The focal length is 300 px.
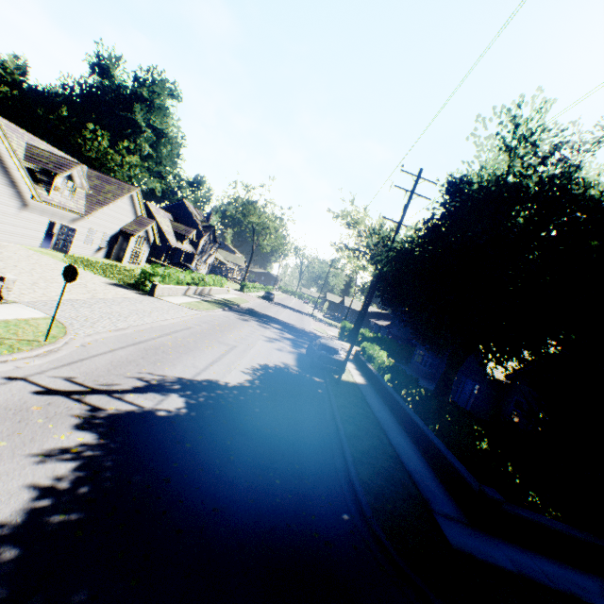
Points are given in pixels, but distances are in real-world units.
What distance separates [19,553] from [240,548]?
2754 mm

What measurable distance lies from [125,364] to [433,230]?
38.6 ft

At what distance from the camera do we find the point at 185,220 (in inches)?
2052

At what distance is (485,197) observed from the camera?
34.1 ft

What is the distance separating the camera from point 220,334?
1745cm

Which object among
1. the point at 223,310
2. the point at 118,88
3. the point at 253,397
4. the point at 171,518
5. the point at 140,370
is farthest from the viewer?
the point at 118,88

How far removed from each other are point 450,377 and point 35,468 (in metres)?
17.1

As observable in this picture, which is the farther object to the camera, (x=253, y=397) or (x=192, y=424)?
(x=253, y=397)

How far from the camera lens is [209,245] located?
56750mm

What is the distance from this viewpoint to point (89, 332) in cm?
1060

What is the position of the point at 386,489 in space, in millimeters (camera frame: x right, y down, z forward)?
(2173, 4820, 7770)

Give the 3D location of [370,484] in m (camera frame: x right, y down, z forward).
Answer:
(1.75, 4.66, 7.70)

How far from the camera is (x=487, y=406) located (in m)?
22.4

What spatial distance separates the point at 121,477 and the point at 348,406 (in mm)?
9687

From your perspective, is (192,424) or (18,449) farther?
(192,424)

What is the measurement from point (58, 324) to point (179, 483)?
7949 mm

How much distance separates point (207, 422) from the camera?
7.86 meters

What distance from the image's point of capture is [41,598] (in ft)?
10.6

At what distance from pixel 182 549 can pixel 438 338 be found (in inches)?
460

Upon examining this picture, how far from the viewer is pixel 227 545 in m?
4.65

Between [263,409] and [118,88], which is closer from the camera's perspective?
[263,409]

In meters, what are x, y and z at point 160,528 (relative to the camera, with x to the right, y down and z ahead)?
(-2.10, 3.38, 4.50)

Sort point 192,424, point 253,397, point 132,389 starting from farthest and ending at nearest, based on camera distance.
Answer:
point 253,397 → point 132,389 → point 192,424
